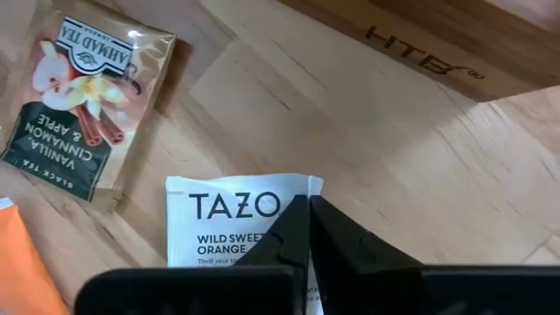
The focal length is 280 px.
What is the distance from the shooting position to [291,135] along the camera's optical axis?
0.273 feet

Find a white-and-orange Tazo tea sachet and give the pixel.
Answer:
(241,222)

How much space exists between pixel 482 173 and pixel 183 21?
97 mm

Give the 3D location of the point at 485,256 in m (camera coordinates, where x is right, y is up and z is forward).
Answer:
(0.059, -0.030, 0.083)

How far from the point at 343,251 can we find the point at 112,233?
0.244ft

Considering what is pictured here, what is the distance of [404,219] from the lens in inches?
3.29

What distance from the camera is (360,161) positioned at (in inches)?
3.25

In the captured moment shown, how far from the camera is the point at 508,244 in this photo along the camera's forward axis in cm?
8.2

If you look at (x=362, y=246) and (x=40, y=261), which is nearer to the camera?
(x=362, y=246)

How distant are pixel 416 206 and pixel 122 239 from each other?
0.09 m

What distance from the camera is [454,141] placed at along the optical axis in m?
0.08

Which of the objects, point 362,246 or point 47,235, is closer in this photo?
point 362,246

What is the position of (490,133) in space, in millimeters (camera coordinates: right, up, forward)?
(58, 7, 80)

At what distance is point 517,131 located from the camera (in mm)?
79

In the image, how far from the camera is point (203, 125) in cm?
8.5

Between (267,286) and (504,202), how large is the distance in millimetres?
80

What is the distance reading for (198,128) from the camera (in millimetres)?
85
